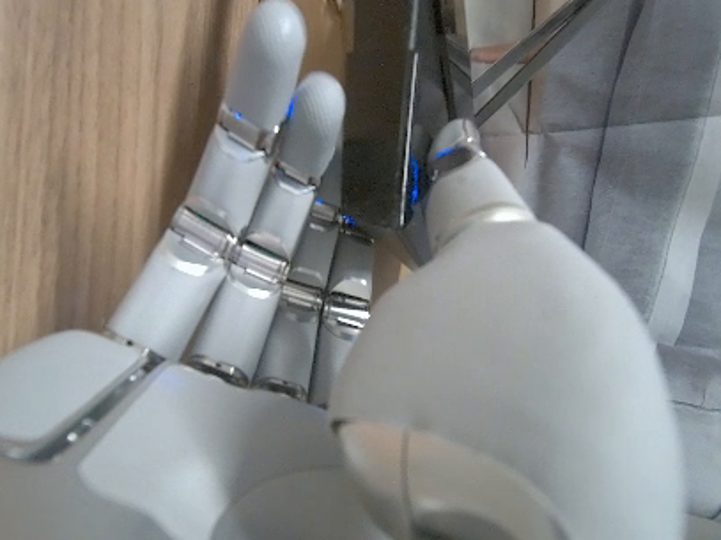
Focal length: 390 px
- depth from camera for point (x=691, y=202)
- 48.1 cm
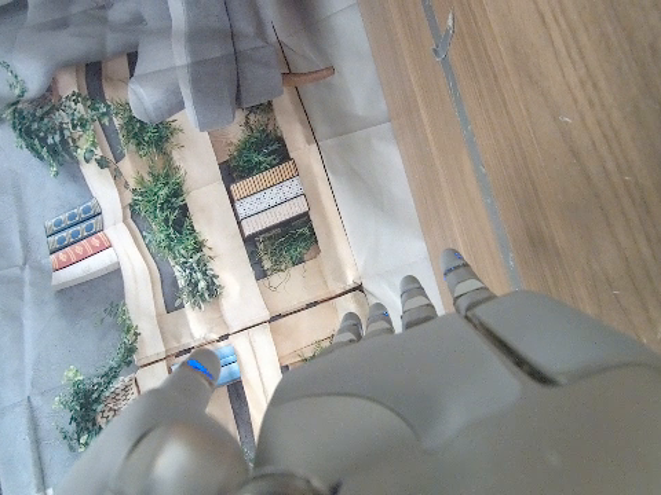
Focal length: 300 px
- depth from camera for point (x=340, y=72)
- 58.3 cm
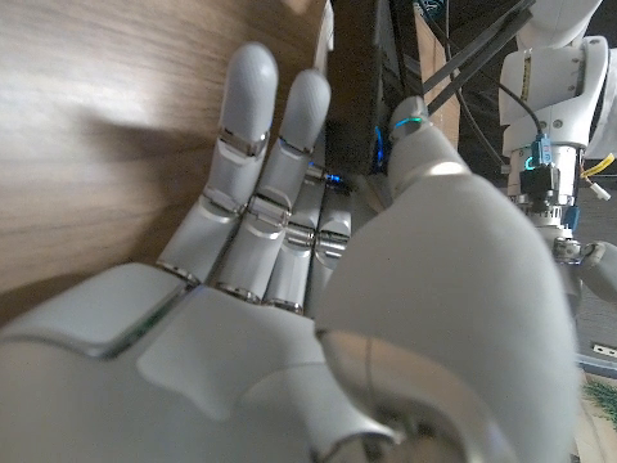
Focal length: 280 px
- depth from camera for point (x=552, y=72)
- 27.7 cm
